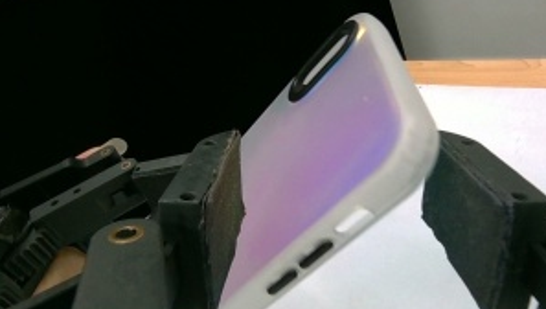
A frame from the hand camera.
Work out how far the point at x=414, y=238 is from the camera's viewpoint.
About 1.0 ft.
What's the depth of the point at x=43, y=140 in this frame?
About 3.7 ft.
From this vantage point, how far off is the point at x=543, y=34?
About 4.2 ft.
